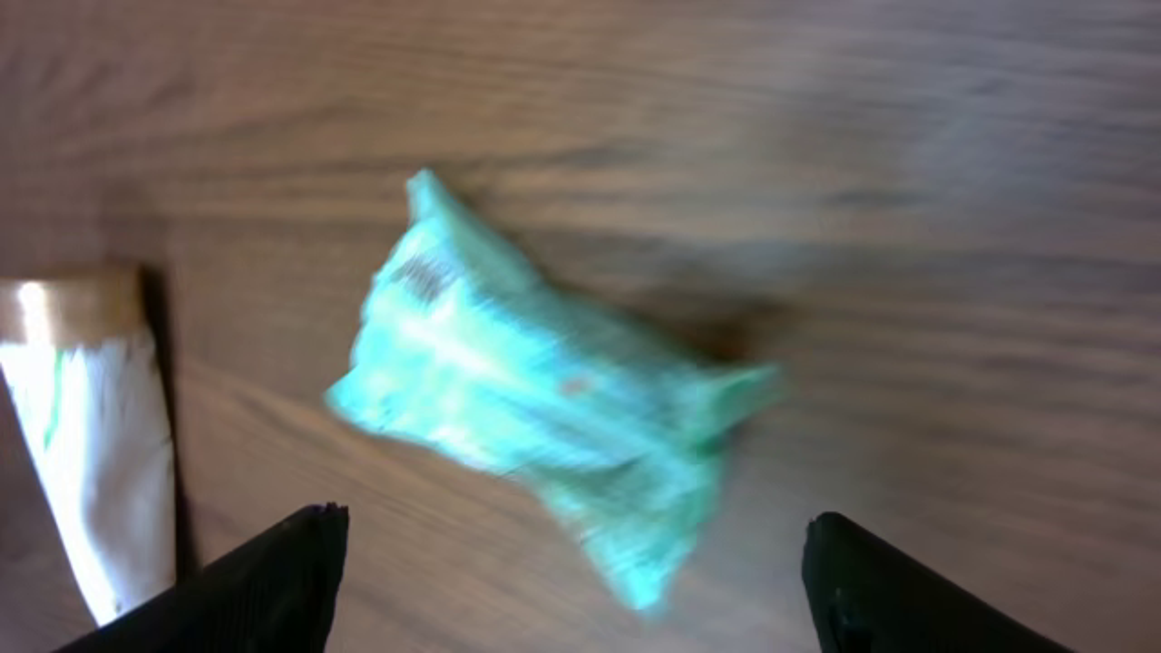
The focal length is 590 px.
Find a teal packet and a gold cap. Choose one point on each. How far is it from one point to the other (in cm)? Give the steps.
Teal packet: at (458, 392), depth ≈ 18.7 cm
Gold cap: at (66, 309), depth ≈ 22.6 cm
Gap across the image ≈ 16.3 cm
Depth gap = 22.6 - 18.7 = 3.9 cm
Straight-line distance = √(gap across the image² + depth gap²) = √(16.3² + 3.9²) = 16.8 cm
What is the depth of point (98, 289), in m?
0.233
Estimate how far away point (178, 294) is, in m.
0.256
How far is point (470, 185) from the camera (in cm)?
18.9
